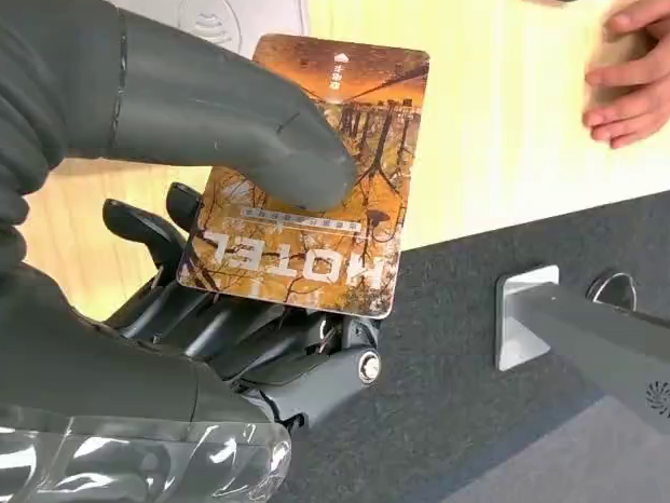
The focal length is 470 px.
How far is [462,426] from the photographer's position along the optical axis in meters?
1.576

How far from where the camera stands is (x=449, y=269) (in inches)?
55.72

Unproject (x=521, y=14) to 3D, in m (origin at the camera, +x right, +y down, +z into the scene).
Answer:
(0.134, -0.170, 0.331)

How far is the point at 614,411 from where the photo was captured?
212.5cm

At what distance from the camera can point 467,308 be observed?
148.8 cm

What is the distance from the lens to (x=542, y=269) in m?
1.612

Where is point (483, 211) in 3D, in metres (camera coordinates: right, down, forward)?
(0.112, -0.030, 0.347)

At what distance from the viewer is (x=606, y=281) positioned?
6.076 ft

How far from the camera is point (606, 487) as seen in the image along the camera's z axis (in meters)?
2.209

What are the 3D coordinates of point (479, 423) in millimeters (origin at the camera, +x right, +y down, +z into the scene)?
(510, 608, 1623)

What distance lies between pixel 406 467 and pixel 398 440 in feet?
0.366

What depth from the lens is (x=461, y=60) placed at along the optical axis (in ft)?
1.020

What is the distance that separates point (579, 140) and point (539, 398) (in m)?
1.659

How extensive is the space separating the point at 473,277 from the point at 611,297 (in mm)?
843

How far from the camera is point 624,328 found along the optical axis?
1298 millimetres

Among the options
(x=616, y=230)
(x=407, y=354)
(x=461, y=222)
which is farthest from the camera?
(x=616, y=230)

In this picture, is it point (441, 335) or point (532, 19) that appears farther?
point (441, 335)

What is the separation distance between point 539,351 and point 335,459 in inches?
34.48

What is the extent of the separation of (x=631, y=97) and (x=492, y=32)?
148 millimetres

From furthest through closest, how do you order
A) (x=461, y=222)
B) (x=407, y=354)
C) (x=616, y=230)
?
(x=616, y=230)
(x=407, y=354)
(x=461, y=222)

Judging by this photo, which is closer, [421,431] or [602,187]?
[602,187]

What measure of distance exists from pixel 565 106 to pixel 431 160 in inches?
5.95

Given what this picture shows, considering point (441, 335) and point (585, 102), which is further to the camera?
point (441, 335)
